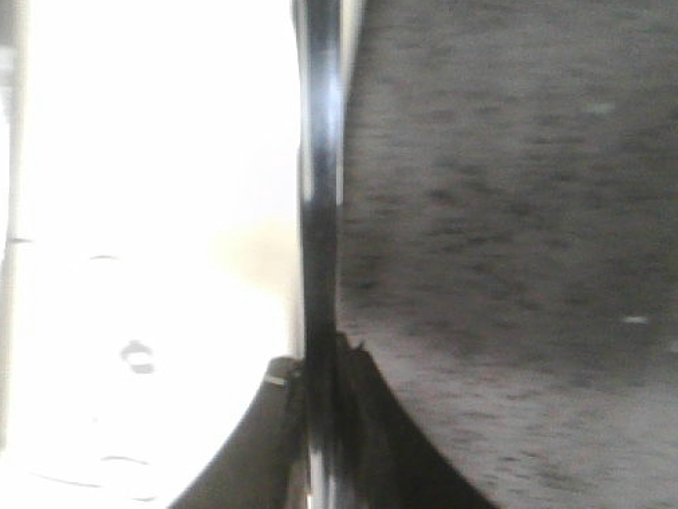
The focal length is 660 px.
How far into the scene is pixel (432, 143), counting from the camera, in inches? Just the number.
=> 7
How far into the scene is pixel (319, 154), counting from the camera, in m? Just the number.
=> 0.16
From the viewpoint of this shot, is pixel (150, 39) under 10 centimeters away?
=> nope
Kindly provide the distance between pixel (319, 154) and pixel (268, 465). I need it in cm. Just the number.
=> 9
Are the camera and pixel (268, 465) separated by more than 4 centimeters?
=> yep
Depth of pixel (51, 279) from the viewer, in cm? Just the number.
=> 18
